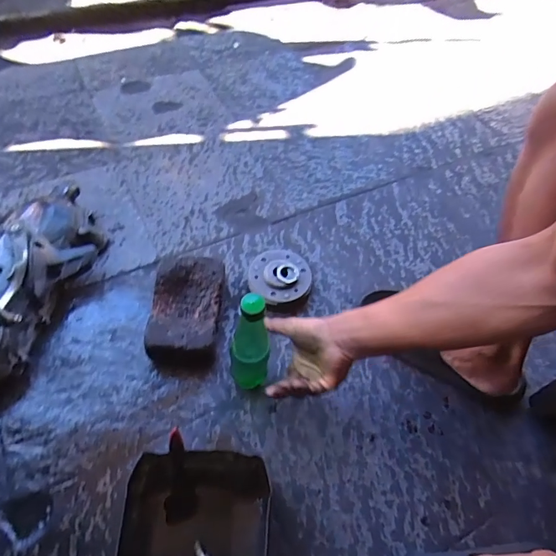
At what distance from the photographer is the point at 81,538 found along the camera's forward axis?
1.687ft

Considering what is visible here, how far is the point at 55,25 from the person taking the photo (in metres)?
1.319

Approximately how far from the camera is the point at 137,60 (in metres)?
1.092

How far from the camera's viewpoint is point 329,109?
116.5cm

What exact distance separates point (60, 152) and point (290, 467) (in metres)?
0.804

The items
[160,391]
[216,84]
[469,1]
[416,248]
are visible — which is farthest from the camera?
[469,1]

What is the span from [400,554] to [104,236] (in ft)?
2.274

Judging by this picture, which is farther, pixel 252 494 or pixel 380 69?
pixel 380 69

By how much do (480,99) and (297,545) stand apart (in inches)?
59.13

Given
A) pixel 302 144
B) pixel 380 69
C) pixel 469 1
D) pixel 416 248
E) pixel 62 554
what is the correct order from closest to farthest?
pixel 62 554
pixel 416 248
pixel 302 144
pixel 380 69
pixel 469 1

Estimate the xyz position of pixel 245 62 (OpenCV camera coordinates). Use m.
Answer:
(-0.088, -0.583, 1.115)

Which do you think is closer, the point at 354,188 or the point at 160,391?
the point at 160,391

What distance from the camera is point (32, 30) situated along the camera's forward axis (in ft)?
4.229

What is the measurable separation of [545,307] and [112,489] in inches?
21.98

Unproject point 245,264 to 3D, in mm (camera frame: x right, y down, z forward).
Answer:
(-60, -25, 764)

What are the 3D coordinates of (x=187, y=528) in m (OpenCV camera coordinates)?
(-0.114, 0.316, 0.518)

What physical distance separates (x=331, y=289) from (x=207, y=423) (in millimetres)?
313

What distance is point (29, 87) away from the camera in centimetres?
100.1

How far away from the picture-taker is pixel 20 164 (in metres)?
0.864

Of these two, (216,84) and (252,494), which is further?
(216,84)

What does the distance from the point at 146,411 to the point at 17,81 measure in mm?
927

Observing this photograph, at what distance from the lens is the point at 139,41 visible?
1.304 m

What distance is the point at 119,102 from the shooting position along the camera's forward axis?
98.9cm
